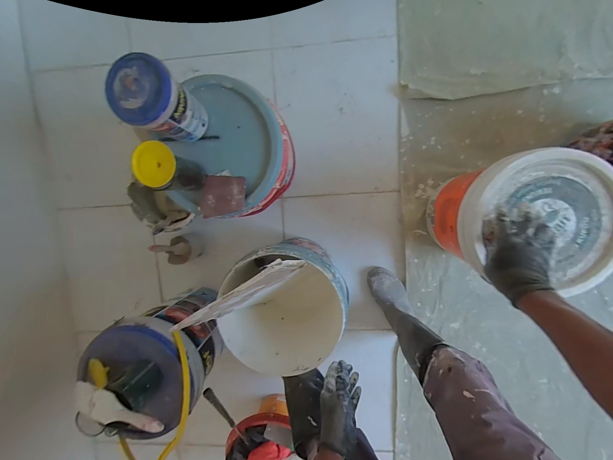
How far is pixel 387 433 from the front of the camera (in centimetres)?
107.3

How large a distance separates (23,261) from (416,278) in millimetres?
1022

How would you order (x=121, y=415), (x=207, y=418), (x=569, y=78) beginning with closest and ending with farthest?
(x=121, y=415) → (x=569, y=78) → (x=207, y=418)

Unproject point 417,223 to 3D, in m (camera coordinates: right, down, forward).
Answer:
(0.381, -0.023, 0.941)

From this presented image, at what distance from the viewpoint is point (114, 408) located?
590 mm

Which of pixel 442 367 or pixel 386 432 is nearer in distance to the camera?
pixel 442 367

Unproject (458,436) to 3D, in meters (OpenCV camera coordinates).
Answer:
(0.266, 0.363, 0.483)

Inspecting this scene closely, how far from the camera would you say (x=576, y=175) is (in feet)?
1.866

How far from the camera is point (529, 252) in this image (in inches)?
17.93

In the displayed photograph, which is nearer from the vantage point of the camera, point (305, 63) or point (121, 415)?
point (121, 415)

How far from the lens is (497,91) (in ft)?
2.848

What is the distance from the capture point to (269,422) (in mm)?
880

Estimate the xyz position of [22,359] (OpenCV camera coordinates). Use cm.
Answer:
(-49.0, 22.2, 47.4)

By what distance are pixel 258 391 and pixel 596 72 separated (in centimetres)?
160.2

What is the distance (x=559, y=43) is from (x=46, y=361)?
1569mm

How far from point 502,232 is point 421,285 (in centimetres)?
52.2

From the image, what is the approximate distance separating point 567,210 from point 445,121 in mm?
468

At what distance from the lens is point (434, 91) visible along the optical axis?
0.897 m

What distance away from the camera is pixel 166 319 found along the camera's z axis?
763 millimetres

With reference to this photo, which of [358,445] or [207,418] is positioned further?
[207,418]

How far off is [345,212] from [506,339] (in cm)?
72.9

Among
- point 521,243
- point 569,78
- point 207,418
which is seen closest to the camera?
point 521,243

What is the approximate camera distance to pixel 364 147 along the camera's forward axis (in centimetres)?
93.5
